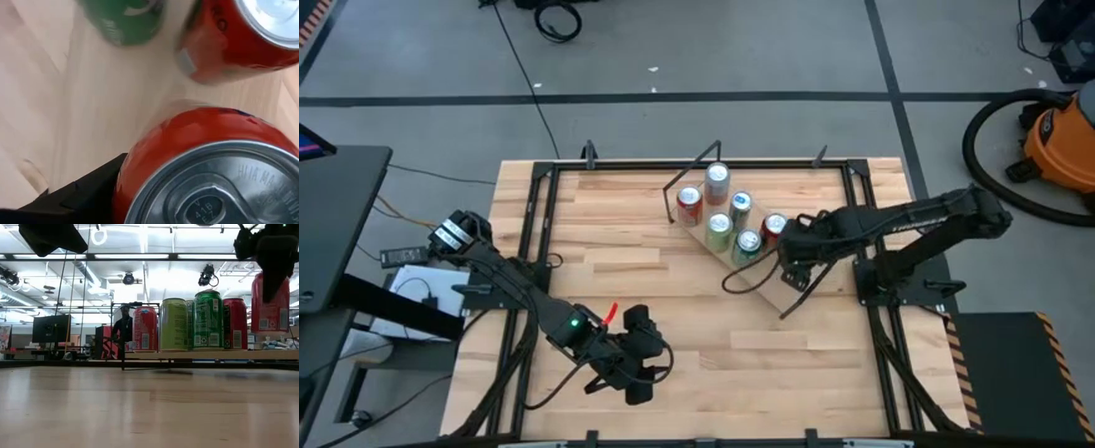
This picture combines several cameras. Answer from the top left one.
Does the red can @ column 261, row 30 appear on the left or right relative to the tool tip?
Right.

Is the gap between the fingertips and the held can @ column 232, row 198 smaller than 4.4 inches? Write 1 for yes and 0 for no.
1

